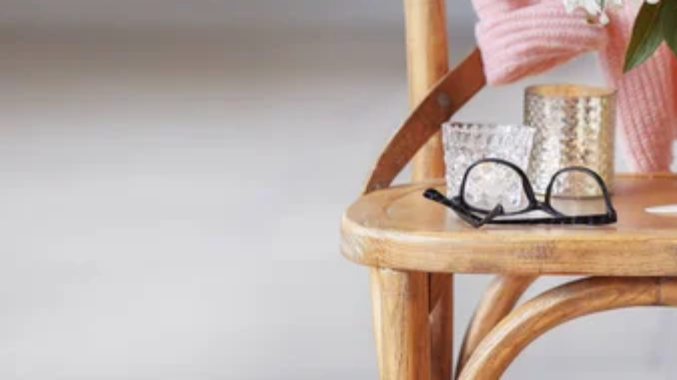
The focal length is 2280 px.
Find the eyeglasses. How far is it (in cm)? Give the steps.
Location: (531, 201)
Opposite edges: (423, 195), (613, 205)
Apparent size = sqrt((613 - 423)^2 + (205 - 195)^2) = 190 px
Physical size ≈ 13.2 cm
Depth = focal length * physical size / apparent size = 2280 * 13.2 / 190 = 158.4 cm
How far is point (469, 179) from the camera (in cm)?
165.1
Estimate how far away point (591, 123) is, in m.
1.76
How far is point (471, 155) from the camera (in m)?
1.67
